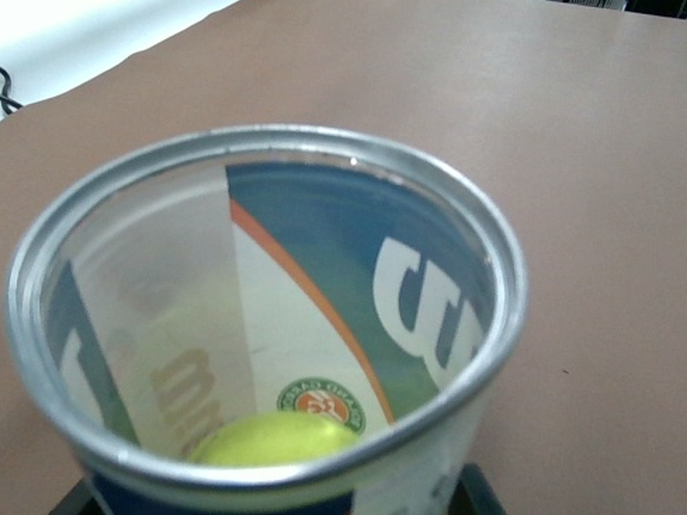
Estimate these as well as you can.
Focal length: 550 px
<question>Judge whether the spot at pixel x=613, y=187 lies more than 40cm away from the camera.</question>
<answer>yes</answer>
